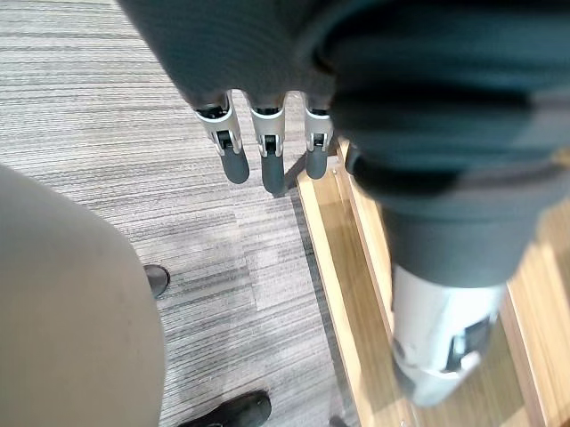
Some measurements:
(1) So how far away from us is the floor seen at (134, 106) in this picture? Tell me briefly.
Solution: The estimated depth of the floor seen at (134, 106) from the camera is 51.2 centimeters.
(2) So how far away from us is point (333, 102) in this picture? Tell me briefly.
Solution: The estimated depth of point (333, 102) from the camera is 6.3 centimeters.
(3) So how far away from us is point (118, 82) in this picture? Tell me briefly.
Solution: The estimated depth of point (118, 82) from the camera is 50.9 centimeters.
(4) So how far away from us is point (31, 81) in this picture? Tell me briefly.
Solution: The estimated depth of point (31, 81) from the camera is 46.0 centimeters.
